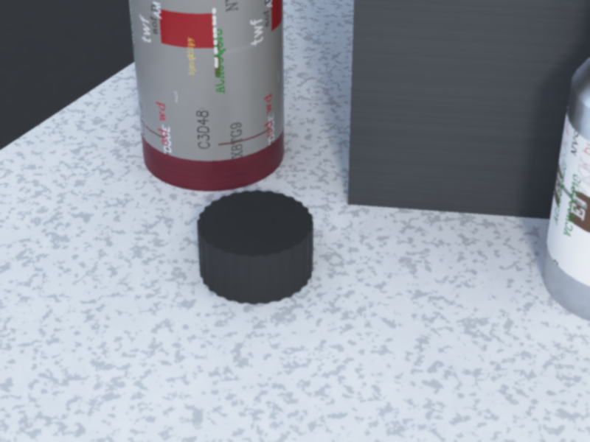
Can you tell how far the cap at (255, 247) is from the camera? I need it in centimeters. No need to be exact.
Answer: 40
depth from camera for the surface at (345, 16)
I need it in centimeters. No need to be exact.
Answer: 61
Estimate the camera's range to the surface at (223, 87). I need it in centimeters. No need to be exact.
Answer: 45
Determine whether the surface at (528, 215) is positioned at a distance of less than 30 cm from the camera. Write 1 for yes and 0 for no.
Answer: 0
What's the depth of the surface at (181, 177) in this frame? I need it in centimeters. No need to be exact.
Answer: 47
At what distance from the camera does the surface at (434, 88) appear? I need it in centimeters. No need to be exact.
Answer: 43
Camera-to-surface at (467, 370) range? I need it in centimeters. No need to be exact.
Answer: 38
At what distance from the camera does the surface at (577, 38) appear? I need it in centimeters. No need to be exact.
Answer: 41
